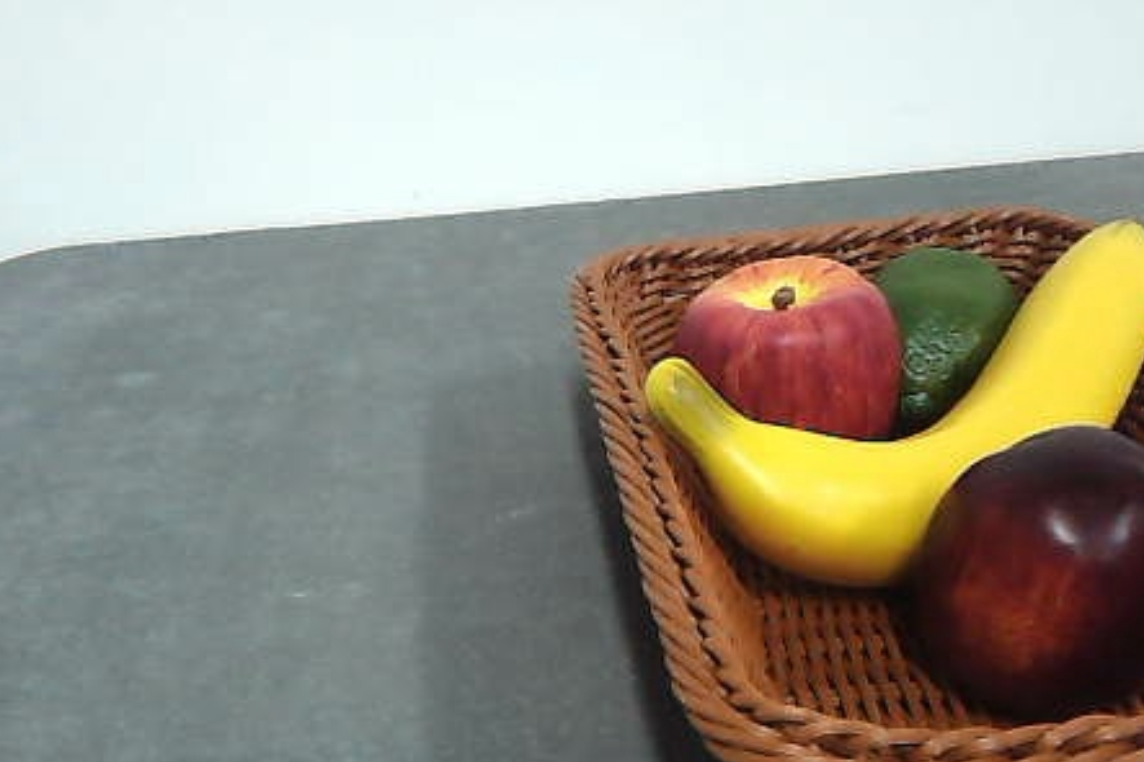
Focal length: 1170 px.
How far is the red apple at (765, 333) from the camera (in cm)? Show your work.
True size ≈ 6.6 cm
Opposite edges: (682, 317), (900, 359)
Size in pixels = √((900 − 682)² + (359 − 317)²) = 222 px
Distance = focal length × true size ÷ size in pixels = 1170 × 6.6 ÷ 222 = 34.8 cm
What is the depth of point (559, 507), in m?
0.412
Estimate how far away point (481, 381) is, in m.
0.506
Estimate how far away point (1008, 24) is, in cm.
67.5
